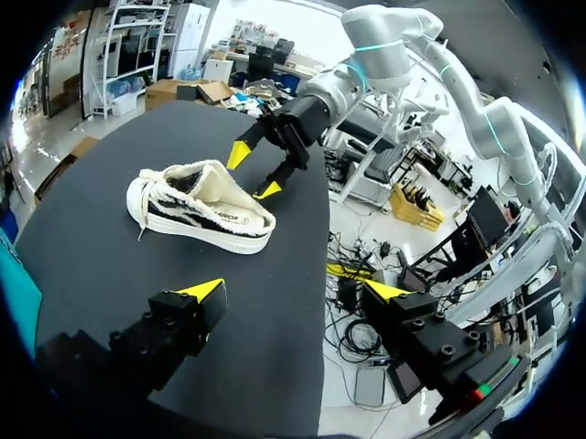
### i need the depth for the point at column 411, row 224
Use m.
2.11

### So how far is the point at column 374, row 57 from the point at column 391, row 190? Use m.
1.75

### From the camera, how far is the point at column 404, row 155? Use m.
1.67

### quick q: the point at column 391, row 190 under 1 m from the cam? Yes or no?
No

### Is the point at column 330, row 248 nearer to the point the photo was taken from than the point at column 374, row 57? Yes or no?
No

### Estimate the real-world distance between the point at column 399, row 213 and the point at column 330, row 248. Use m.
1.14

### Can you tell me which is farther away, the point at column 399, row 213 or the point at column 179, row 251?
point at column 399, row 213

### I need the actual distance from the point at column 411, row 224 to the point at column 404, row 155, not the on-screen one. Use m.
0.92

